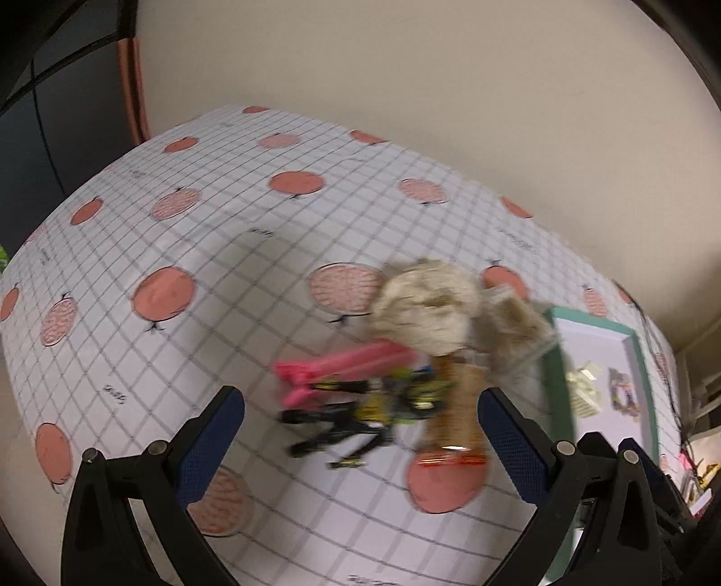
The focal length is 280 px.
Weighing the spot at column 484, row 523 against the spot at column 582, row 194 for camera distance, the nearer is the spot at column 484, row 523.
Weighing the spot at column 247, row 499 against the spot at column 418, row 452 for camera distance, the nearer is the spot at column 247, row 499.
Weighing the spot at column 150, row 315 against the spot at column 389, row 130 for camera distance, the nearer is the spot at column 150, row 315.
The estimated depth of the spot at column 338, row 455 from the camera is 174 millimetres.
